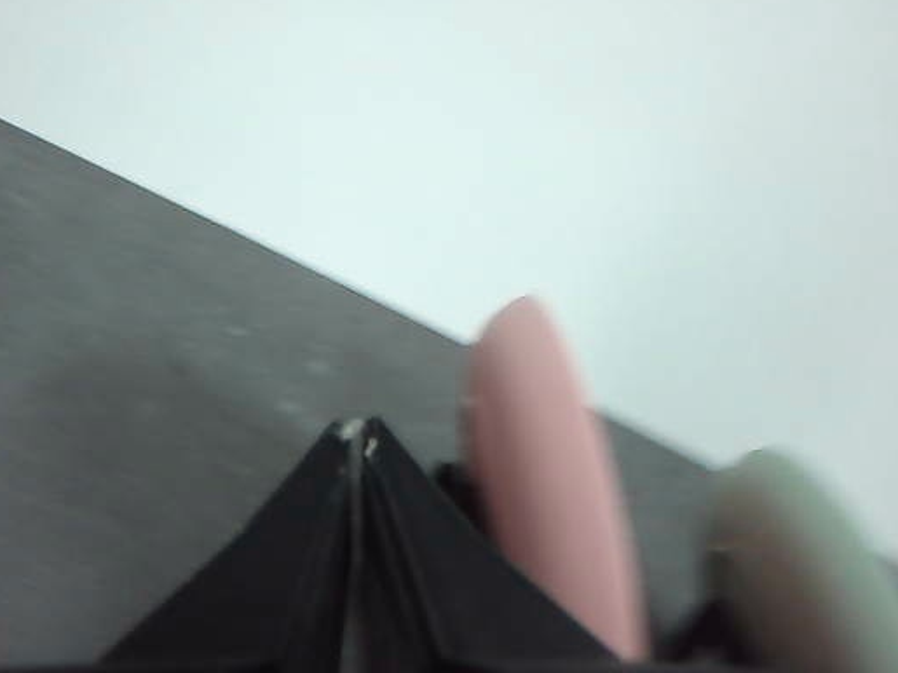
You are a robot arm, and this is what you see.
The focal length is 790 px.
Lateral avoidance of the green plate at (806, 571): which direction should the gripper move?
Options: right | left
left
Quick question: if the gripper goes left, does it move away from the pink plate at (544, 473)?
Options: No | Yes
Yes
